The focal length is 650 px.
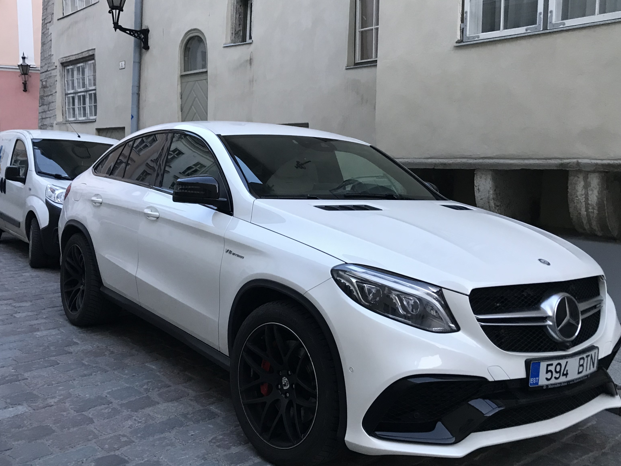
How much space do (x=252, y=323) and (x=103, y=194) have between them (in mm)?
2351

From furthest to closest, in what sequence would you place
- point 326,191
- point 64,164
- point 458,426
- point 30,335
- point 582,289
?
point 64,164 → point 30,335 → point 326,191 → point 582,289 → point 458,426

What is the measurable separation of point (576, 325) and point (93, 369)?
3.13 m

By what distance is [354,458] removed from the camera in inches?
132

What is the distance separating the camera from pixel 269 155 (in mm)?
4071

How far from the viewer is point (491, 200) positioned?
6639mm

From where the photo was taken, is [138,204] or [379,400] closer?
[379,400]

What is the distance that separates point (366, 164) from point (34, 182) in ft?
16.6

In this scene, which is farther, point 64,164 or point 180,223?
point 64,164

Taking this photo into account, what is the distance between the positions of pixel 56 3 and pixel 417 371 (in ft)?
57.9

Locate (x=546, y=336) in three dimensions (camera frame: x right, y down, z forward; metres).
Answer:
(1.04, 0.45, 2.89)

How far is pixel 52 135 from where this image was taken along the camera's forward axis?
870 centimetres

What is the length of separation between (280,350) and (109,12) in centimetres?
1297

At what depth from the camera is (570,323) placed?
2974 millimetres

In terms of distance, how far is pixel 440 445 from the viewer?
266 centimetres

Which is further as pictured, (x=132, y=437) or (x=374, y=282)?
(x=132, y=437)

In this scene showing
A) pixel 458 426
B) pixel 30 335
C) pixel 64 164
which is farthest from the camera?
pixel 64 164

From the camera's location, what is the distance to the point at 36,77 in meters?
25.5

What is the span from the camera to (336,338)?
9.18 feet

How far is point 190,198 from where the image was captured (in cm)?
363

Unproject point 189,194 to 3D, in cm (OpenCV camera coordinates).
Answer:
(-68, -21, 362)

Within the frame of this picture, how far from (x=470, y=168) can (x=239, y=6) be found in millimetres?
6372

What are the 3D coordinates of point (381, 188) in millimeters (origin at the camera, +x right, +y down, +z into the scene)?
(454, -283, 4183)
